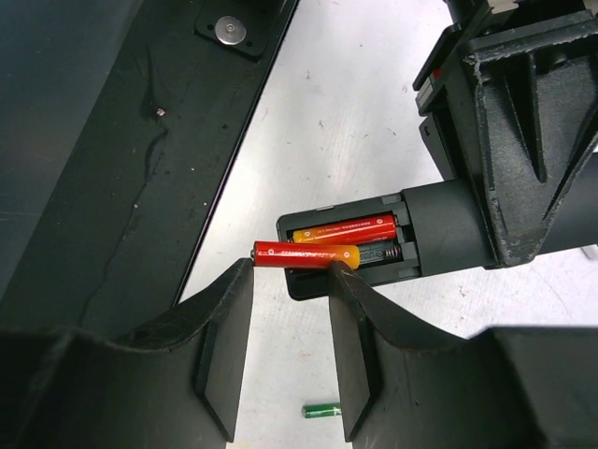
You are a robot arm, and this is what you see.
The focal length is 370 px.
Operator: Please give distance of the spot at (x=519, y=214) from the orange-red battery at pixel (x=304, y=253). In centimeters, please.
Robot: The spot at (x=519, y=214) and the orange-red battery at pixel (x=304, y=253) sit about 8.5 centimeters from each other.
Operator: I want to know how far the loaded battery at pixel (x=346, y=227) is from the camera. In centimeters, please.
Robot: The depth of the loaded battery at pixel (x=346, y=227) is 15.4 centimeters.
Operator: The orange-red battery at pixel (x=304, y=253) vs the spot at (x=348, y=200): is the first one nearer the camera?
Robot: Yep.
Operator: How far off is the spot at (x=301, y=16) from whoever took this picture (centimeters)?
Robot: By my estimate, the spot at (x=301, y=16) is 38.3 centimeters from the camera.
